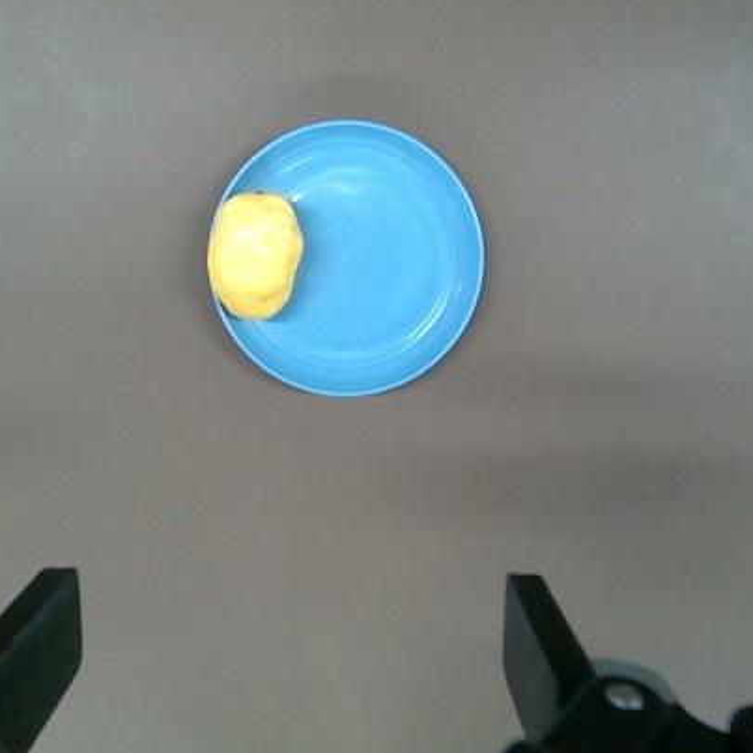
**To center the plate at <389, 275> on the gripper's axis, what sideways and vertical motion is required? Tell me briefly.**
Move the gripper 4.6 cm right and 5.2 cm up.

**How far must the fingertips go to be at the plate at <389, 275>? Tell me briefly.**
Around 38.9 cm to the plate at <389, 275>.

